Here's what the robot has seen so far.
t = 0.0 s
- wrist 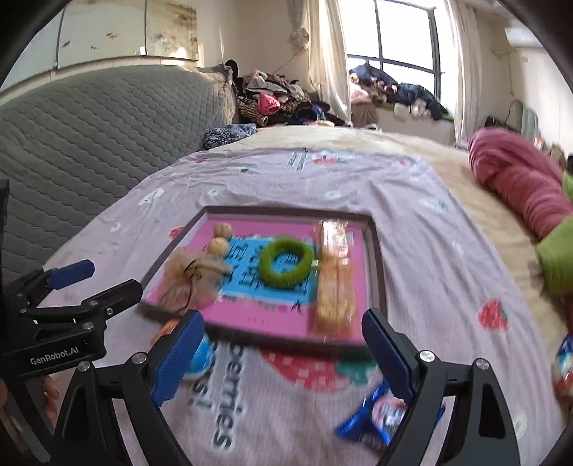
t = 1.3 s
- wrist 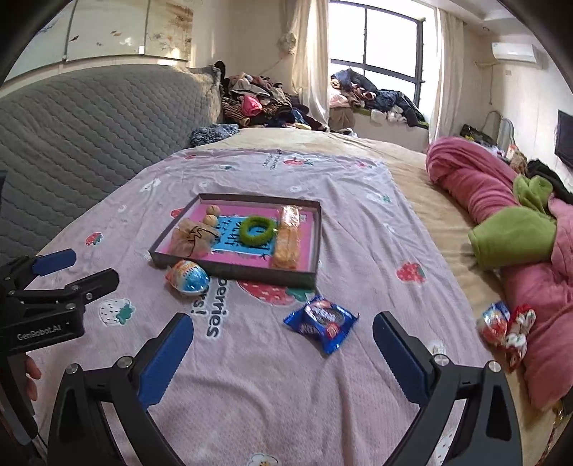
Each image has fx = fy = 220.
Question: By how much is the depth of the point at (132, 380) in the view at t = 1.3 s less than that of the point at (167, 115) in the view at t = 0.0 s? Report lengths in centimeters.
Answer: 73.6 cm

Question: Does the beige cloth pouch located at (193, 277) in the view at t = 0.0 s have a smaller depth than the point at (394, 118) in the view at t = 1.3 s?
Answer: yes

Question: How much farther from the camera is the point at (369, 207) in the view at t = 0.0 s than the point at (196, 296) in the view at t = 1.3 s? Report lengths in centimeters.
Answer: 7.9 cm

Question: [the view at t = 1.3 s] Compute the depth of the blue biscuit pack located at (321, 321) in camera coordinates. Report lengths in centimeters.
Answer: 25.7 cm

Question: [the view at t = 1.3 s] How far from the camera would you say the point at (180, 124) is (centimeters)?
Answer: 102.6 cm

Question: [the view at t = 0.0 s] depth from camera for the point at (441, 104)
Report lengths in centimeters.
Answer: 175.0 cm

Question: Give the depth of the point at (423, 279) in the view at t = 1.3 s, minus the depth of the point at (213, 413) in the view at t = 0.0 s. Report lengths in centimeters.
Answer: 18.4 cm

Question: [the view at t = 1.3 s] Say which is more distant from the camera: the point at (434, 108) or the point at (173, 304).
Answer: the point at (434, 108)

